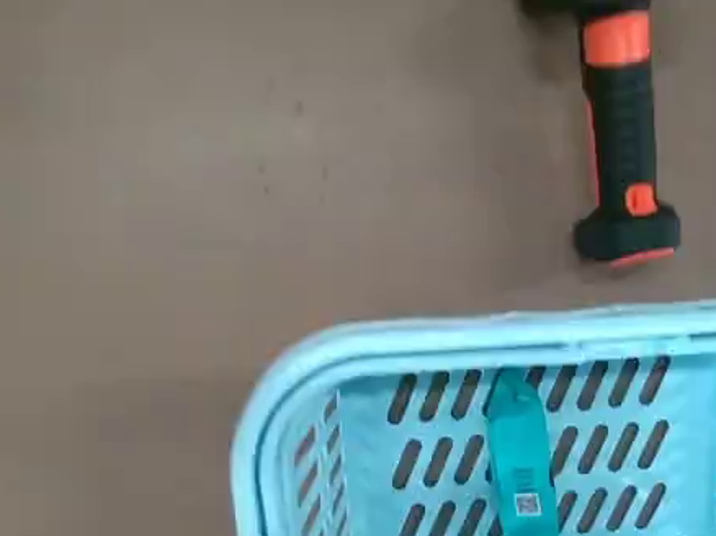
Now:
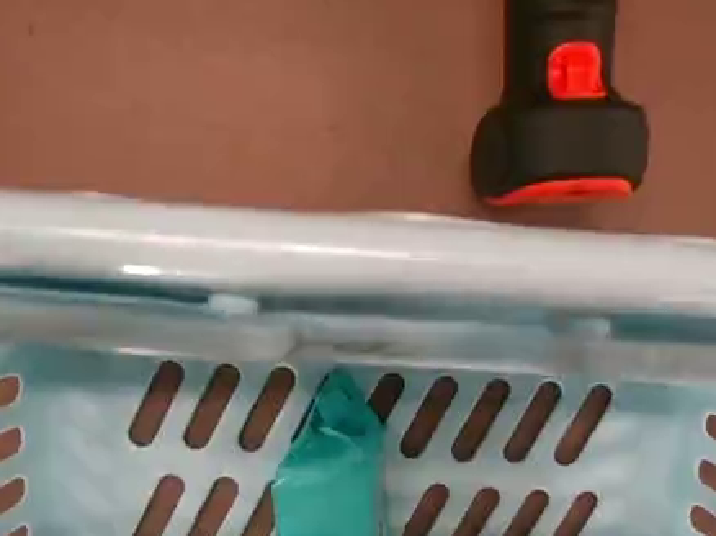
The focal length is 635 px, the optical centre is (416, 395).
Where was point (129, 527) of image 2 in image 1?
[390, 474]
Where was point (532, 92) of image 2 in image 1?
[618, 211]
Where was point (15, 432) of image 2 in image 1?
[338, 427]
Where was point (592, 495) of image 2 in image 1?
[665, 421]
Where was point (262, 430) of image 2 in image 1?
[464, 406]
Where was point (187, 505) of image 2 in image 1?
[423, 457]
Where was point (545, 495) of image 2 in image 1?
[636, 425]
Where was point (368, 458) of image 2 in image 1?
[541, 411]
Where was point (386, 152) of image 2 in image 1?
[523, 236]
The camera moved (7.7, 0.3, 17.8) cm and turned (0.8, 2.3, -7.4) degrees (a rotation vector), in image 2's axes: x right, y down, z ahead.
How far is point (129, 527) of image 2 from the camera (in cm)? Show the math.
In image 1: (390, 474)
Lens distortion: small
With the camera's turn undone = (390, 474) rotated by (-0.8, -2.3, 7.4) degrees = (354, 478)
Shift in x = 354 − 129 = 225 px
Pixels from centre = 354 − 416 = -62 px
Depth = (focal length × move right − pixels from centre × move ahead) / shift = (635 × 7.7 − (-62) × 17.8) / 225 = (4889.5 − (-1103.6)) / 225 = 5993.1 / 225 = 26.6 cm
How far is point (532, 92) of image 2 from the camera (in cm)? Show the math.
In image 1: (618, 211)
Lens distortion: small
With the camera's turn undone = (618, 211) rotated by (-0.8, -2.3, 7.4) degrees = (611, 248)
Shift in y = 248 − 92 = 156 px
Pixels from centre = 248 − 395 = -147 px
Depth = (focal length × move down − pixels from centre × move ahead) / shift = (635 × 0.3 − (-147) × 17.8) / 156 = (190.5 − (-2616.6)) / 156 = 2807.1 / 156 = 18.0 cm
